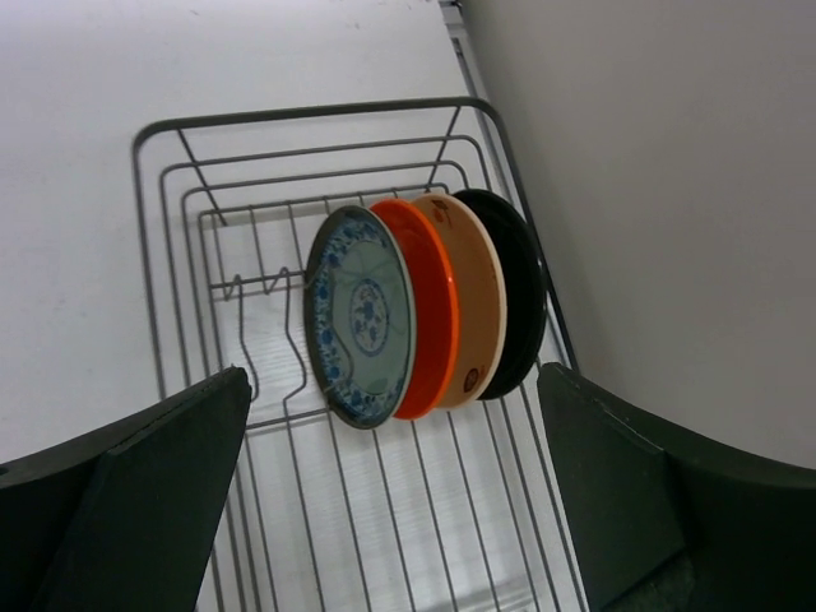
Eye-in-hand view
**Question:** how far r the fingers from the rack at x=435, y=513
Reply in plain English.
**Answer:** Measured at the fingertips, my distance to the rack at x=435, y=513 is 28.2 cm.

**Question:** Suppose you drive the end effector forward by 7.3 cm. Would you still come up short of the plate at x=358, y=296? Return a boolean.
**Answer:** True

**Question:** Tell me whether the plate at x=358, y=296 is left or right of the end effector. Reply in plain English.
**Answer:** Relative to the gripper, the plate at x=358, y=296 is on the left.

